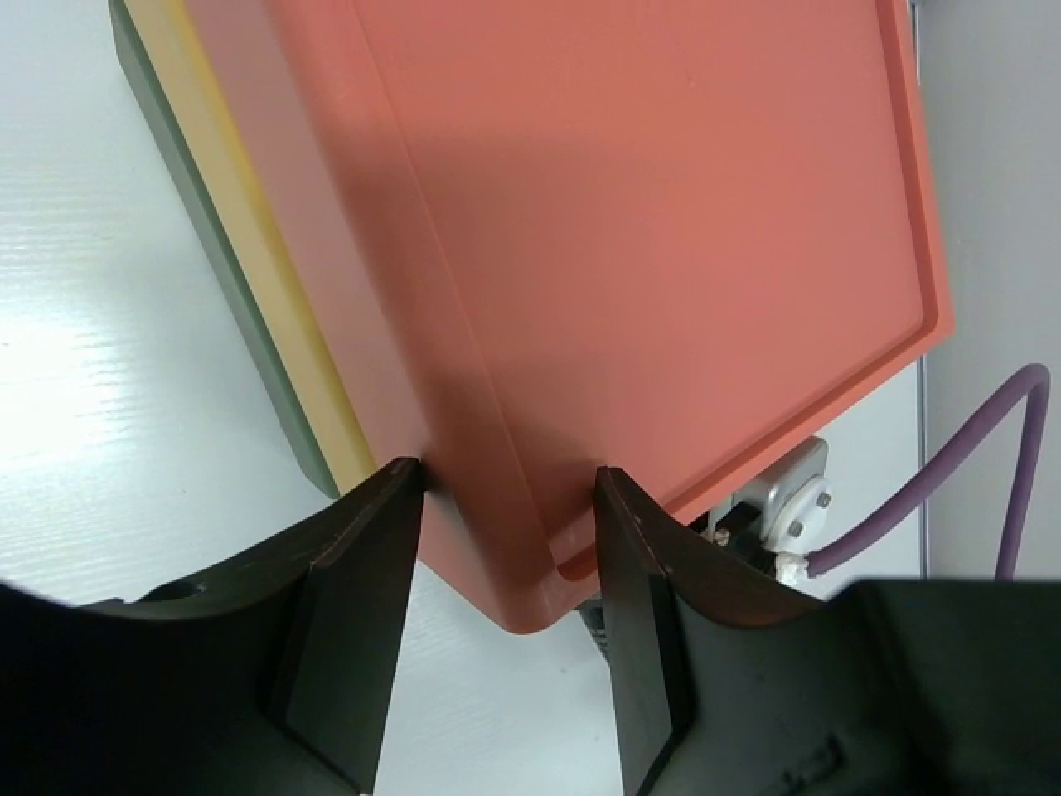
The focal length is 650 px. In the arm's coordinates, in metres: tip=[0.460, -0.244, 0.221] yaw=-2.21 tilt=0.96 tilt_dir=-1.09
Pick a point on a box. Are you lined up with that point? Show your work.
Box: pixel (663, 199)
Going straight down, the gripper lands at: (504, 476)
Gap right in the image ≈ 0.034 m
Gap up in the image ≈ 0.064 m
Image right, in the arm's axes = (cos(yaw), sin(yaw)) = (cos(-2.21), sin(-2.21)) = (-0.597, -0.803)
Image up, in the arm's axes = (-sin(yaw), cos(yaw)) = (0.803, -0.597)
Move = gap right · image right + gap up · image up = 0.034 · (-0.597, -0.803) + 0.064 · (0.803, -0.597) = (0.031, -0.066) m
Target = tip + move = (0.460, -0.244) + (0.031, -0.066) = (0.491, -0.310) m
Distance to move = √(0.031² + (-0.066)²) = 0.073 m
Lined up (within 0.02 m)? 0.073 ≥ 0.02, so no
